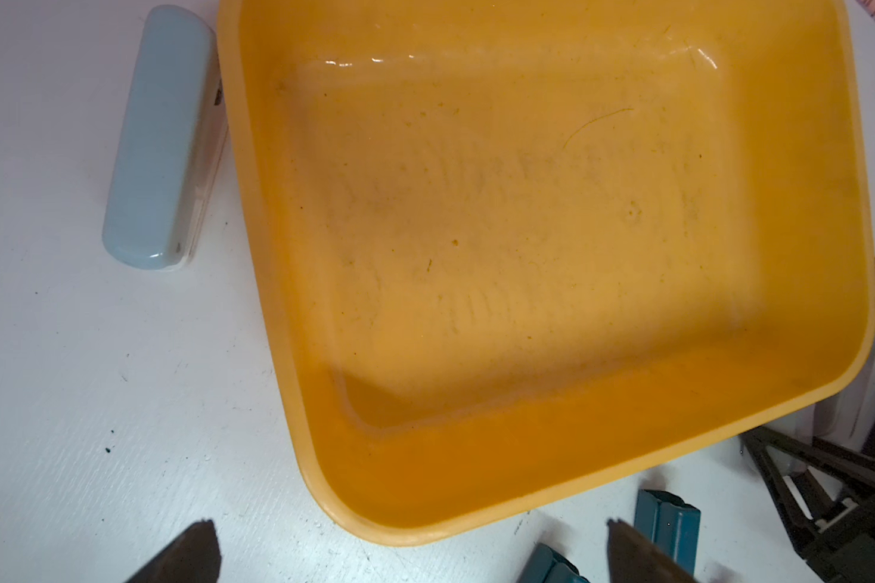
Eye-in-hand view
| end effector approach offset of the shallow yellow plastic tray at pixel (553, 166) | 216 mm |
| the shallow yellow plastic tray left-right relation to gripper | right |
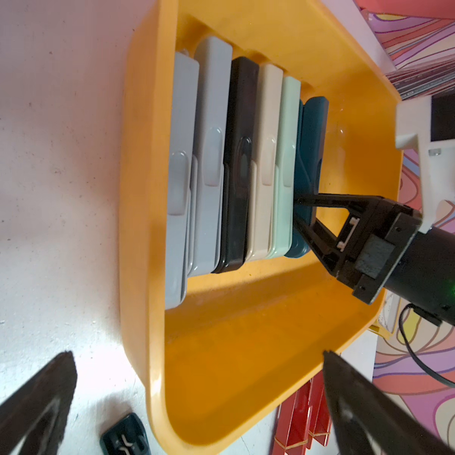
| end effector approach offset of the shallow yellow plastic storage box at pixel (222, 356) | 77 mm |
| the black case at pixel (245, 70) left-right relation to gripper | right |
